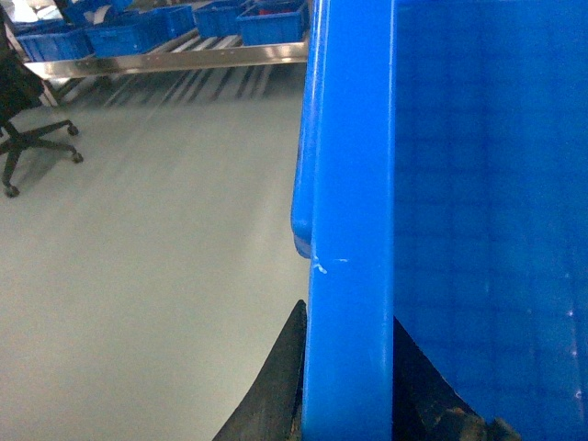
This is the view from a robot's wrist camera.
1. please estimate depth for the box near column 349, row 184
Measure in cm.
7.1 centimetres
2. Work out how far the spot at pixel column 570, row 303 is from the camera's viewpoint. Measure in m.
0.202 metres
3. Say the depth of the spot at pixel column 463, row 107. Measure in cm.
23.4 centimetres
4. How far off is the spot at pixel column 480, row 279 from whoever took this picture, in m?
0.212 metres
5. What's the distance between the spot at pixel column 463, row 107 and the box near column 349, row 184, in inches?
7.9 inches
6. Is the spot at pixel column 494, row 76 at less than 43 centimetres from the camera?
yep
